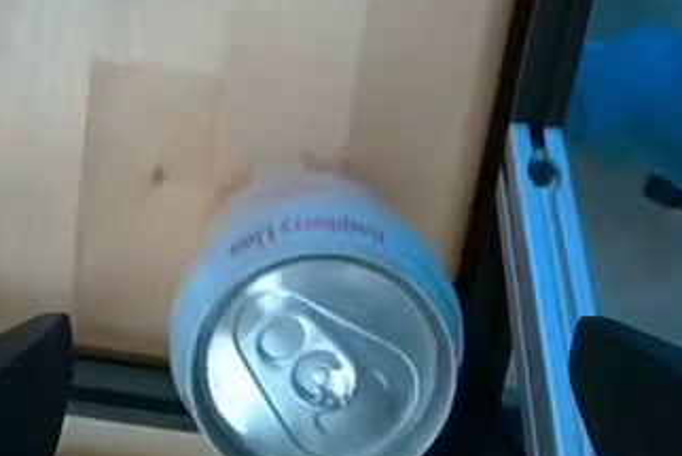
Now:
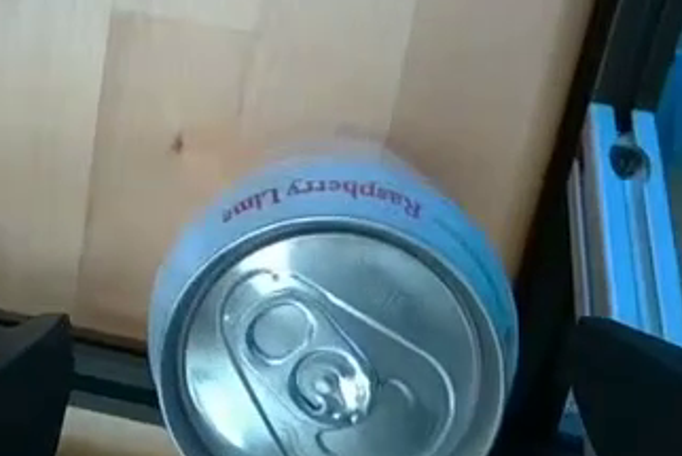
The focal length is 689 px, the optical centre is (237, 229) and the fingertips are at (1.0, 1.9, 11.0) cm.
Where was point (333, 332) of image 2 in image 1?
[323, 336]
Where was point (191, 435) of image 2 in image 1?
[213, 425]
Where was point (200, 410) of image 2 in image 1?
[218, 404]
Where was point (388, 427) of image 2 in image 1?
[369, 408]
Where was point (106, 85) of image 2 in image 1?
[90, 127]
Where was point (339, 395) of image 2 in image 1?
[331, 385]
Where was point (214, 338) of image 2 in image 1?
[230, 347]
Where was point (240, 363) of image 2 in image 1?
[251, 365]
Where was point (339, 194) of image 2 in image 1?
[323, 231]
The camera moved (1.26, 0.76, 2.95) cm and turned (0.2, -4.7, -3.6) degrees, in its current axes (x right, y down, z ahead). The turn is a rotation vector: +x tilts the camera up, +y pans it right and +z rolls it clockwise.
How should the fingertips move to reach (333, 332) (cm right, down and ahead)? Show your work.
Match in image 1: (323, 336)
Lens distortion: small
Corrected for the turn = (323, 336) rotated by (-0.2, 4.7, 3.6) degrees = (374, 347)
Parallax in x = 374 - 333 = 41 px
Pixels from centre = 374 - 237 = 137 px
Depth = (focal length × move right - pixels from centre × move ahead) / parallax = (689 × 1.26 - 137 × 2.95) / 41 = (868.14 - 404.15) / 41 = 463.99 / 41 = 11.3 cm
Right of the camera = (x - centre x) × depth / focal length = (333 - 237) × 11.3 / 689 = 1.6 cm
Down from the camera = (y - centre y) × depth / focal length = (332 - 229) × 11.3 / 689 = 1.7 cm
From the fingertips = (right, down, depth) - fingertips = (1.6, 1.7, 11.3) - (1.0, 1.9, 11.0) = (0.6, -0.2, 0.3) cm
Between the fingers? yes
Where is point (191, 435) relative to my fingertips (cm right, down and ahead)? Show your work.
Match in image 1: (213, 425)
Lens distortion: small
Corrected for the turn = (213, 425) rotated by (-0.2, 4.7, 3.6) degrees = (257, 427)
Parallax in x = 257 - 191 = 66 px
Pixels from centre = 257 - 237 = 20 px
Depth = (focal length × move right - pixels from centre × move ahead) / parallax = (689 × 1.26 - 20 × 2.95) / 66 = (868.14 - 59) / 66 = 809.14 / 66 = 12.3 cm
Right of the camera = (x - centre x) × depth / focal length = (191 - 237) × 12.3 / 689 = -0.8 cm
Down from the camera = (y - centre y) × depth / focal length = (435 - 229) × 12.3 / 689 = 3.7 cm
From the fingertips = (right, down, depth) - fingertips = (-0.8, 3.7, 12.3) - (1.0, 1.9, 11.0) = (-1.8, 1.8, 1.3) cm
Between the fingers? no
